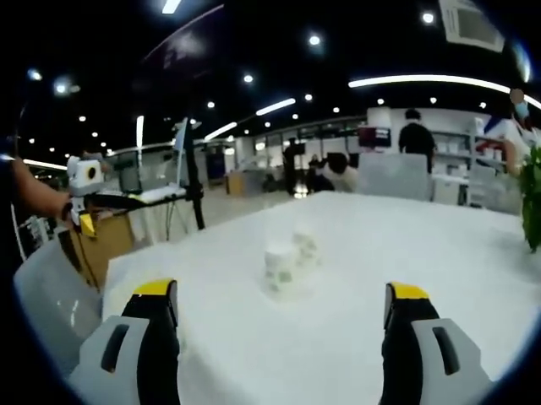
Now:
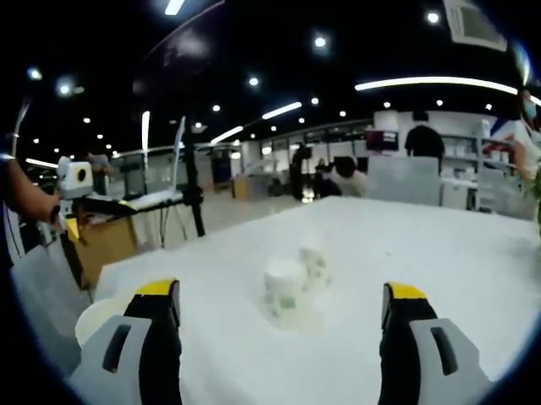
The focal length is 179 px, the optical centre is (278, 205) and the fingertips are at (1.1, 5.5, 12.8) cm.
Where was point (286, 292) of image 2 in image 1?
[283, 282]
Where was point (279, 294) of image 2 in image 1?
[276, 284]
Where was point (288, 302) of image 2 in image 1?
[285, 290]
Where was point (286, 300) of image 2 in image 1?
[283, 289]
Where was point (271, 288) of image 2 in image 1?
[268, 278]
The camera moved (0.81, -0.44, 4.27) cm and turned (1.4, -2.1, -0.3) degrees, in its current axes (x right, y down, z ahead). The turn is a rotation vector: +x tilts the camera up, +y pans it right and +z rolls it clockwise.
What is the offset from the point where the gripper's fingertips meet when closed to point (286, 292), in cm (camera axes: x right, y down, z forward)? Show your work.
Same point in image 1: (283, 282)
Lens distortion: too large to triangulate
Estimated depth ≈ 19.0 cm
Right of the camera ≈ 1.0 cm
Down from the camera ≈ 10.1 cm
From the fingertips = (right, down, depth) − fingertips = (1.0, 10.1, 19.0) − (1.1, 5.5, 12.8) = (-0.1, 4.6, 6.2) cm
Between the fingers? no
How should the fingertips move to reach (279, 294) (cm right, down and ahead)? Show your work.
Same point in image 1: (276, 284)
Lens distortion: too large to triangulate
Estimated depth ≈ 19.2 cm
Right of the camera ≈ 0.1 cm
Down from the camera ≈ 10.6 cm
From the fingertips = (right, down, depth) − fingertips = (0.1, 10.6, 19.2) − (1.1, 5.5, 12.8) = (-1.0, 5.1, 6.4) cm
Between the fingers? no
